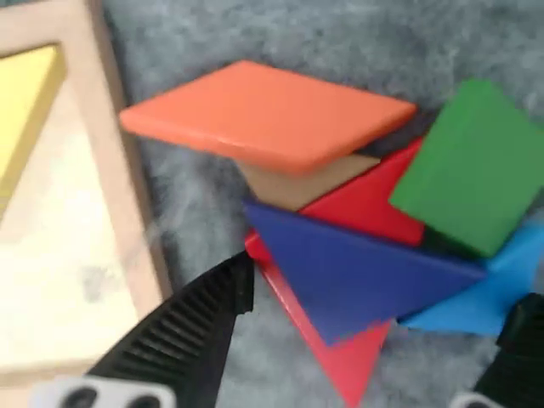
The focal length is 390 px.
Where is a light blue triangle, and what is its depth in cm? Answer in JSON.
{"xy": [475, 294], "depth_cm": 10.8}
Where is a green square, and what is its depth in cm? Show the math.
Position in the image: (472, 167)
Edge pixels: (441, 231), (517, 109)
Size in the image = sqrt((517 - 441)^2 + (231 - 109)^2) = 144 px
Actual size ≈ 3.5 cm
Depth = focal length * actual size / size in the image = 390 * 3.5 / 144 = 9.5 cm
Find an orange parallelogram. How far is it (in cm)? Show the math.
Position in the image: (264, 116)
Edge pixels: (254, 165), (279, 69)
Size in the image = sqrt((279 - 254)^2 + (165 - 69)^2) = 99 px
Actual size ≈ 2.7 cm
Depth = focal length * actual size / size in the image = 390 * 2.7 / 99 = 10.6 cm
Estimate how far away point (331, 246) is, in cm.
10.4
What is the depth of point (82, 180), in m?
0.12
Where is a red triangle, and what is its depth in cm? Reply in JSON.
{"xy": [357, 365], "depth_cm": 11.9}
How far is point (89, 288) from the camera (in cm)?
13.1
